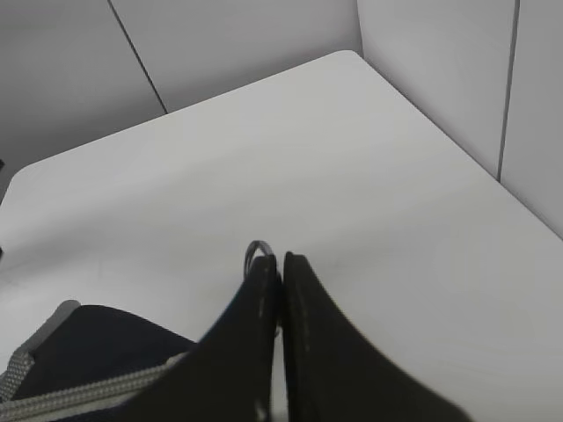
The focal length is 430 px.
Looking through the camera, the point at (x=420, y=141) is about 0.53m away.
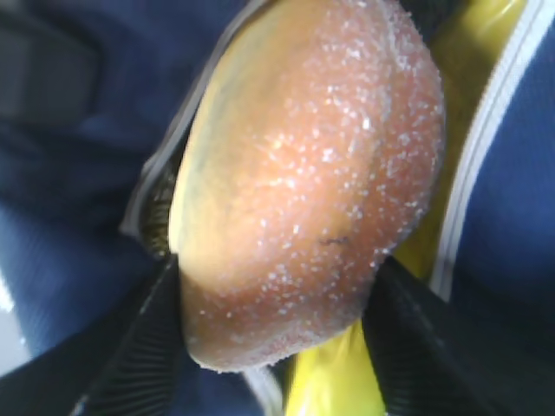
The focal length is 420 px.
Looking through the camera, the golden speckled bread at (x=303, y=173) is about 0.08m away.
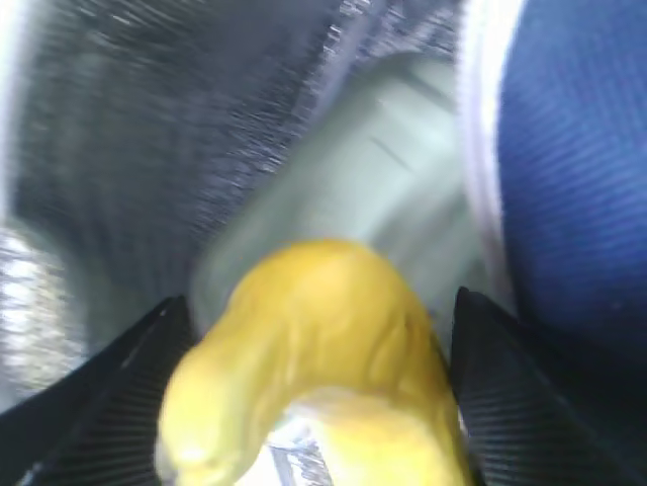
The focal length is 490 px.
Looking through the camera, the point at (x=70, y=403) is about 0.08m away.
